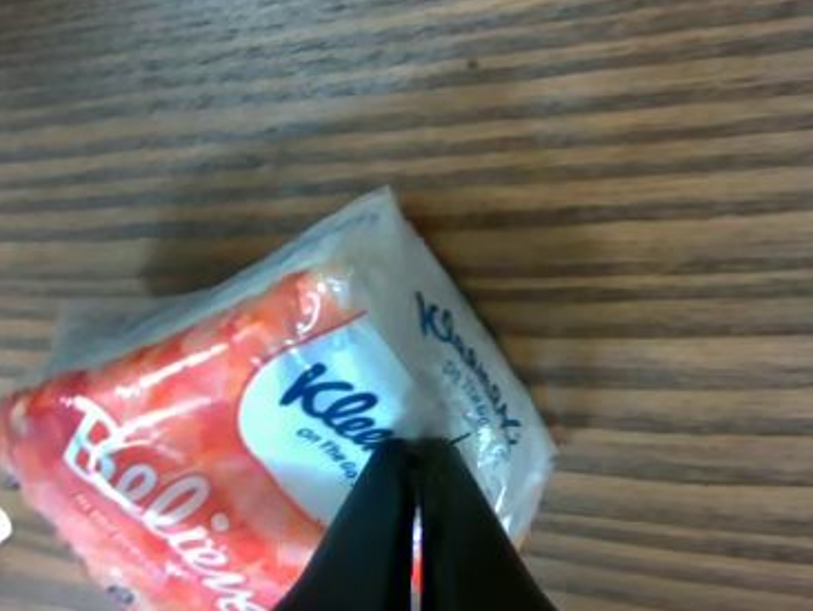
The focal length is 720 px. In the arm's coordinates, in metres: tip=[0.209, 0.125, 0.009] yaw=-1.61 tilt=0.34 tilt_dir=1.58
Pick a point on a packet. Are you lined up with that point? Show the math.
Packet: at (185, 445)
Spot straight below the gripper: (466, 367)
Error right in the picture ≈ -0.029 m
Error up in the picture ≈ 0.003 m
Picture right, in the arm's axes = (cos(yaw), sin(yaw)) = (cos(-1.61), sin(-1.61)) = (-0.039, -0.999)
Picture up, in the arm's axes = (-sin(yaw), cos(yaw)) = (0.999, -0.039)
Move = error right × picture right + error up × picture up = -0.029 × (-0.039, -0.999) + 0.003 × (0.999, -0.039) = (0.004, 0.029) m
Goal = tip + move = (0.209, 0.125) + (0.004, 0.029) = (0.213, 0.154) m
Length of the move = √(0.004² + 0.029²) = 0.029 m
Lined up (within 0.02 m)? 0.029 ≥ 0.02, so no
